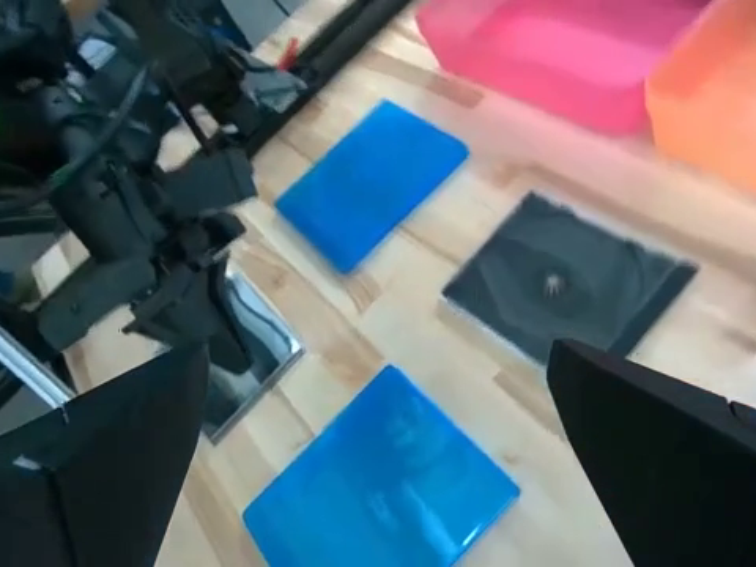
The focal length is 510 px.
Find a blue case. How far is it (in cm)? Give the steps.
Position in the image: (386, 166)
Opposite edges: (309, 240), (427, 124)
Span in the image = √((427 - 309)² + (240 - 124)²) = 165 px
Physical span ≈ 17.1 cm
Depth = focal length × physical span / span in the image = 510 × 17.1 / 165 = 52.9 cm
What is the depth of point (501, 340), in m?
0.40
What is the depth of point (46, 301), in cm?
24.5
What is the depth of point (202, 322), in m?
0.31
